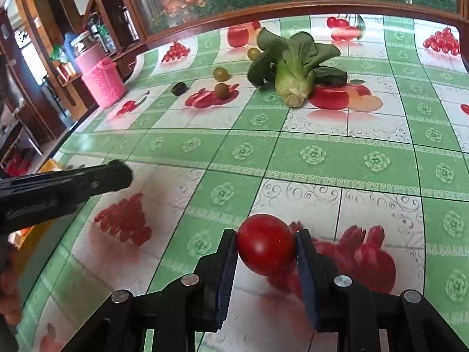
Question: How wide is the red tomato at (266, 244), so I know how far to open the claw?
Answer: about 0.030 meters

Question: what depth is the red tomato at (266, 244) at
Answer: about 0.101 meters

